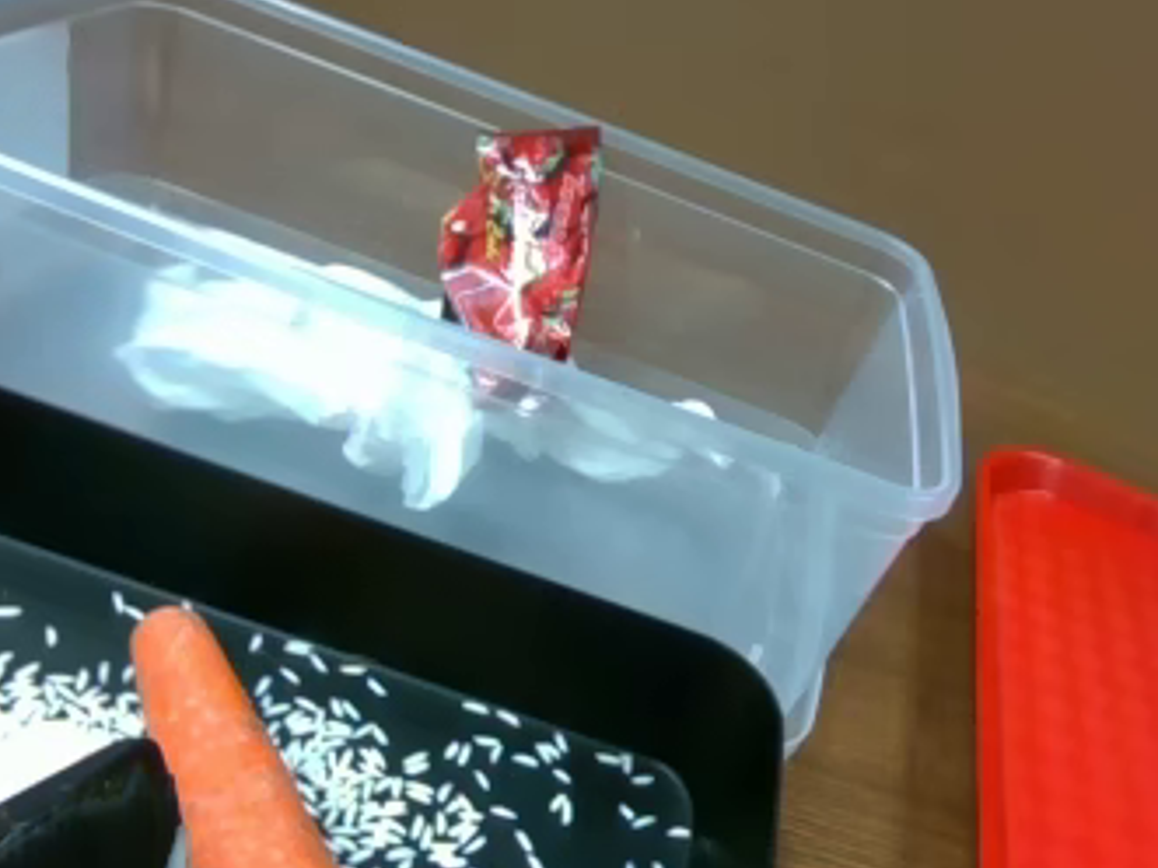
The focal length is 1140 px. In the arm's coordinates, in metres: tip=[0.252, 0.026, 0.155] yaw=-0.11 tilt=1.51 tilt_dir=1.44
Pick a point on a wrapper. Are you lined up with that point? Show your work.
Wrapper: at (523, 239)
Spot straight below the gripper: below the image
Error right in the image ≈ -0.046 m
Error up in the image ≈ 0.319 m
Image right, in the arm's axes = (cos(yaw), sin(yaw)) = (cos(-0.11), sin(-0.11)) = (0.994, -0.110)
Image up, in the arm's axes = (-sin(yaw), cos(yaw)) = (0.110, 0.994)
Move = error right × image right + error up × image up = -0.046 × (0.994, -0.110) + 0.319 × (0.110, 0.994) = (-0.011, 0.322) m
Target = tip + move = (0.252, 0.026) + (-0.011, 0.322) = (0.241, 0.348) m
Length of the move = √((-0.011)² + 0.322²) = 0.322 m
Lined up (within 0.02 m)? 0.322 ≥ 0.02, so no
